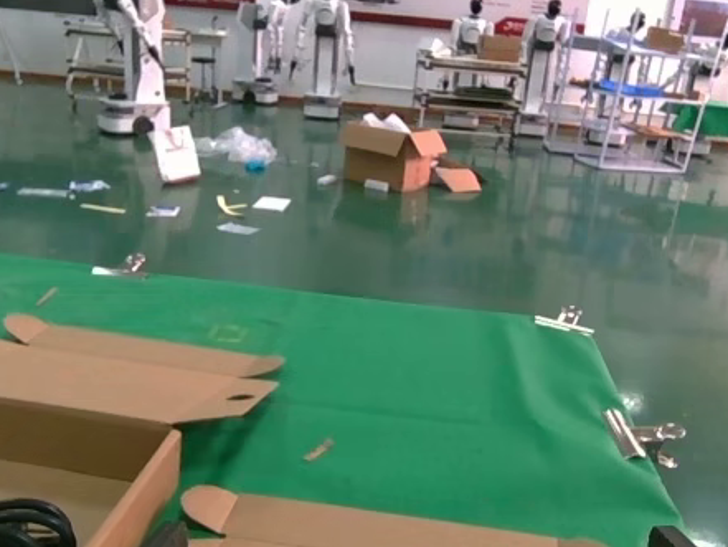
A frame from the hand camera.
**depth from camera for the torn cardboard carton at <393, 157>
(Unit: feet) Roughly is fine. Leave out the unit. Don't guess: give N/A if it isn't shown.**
14

